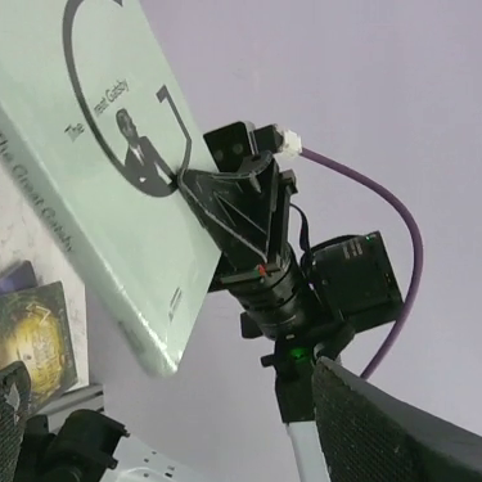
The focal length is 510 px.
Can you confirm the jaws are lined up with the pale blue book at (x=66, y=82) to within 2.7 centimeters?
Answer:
No.
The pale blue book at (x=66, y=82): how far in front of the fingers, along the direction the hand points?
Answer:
Estimated 4.8 inches.
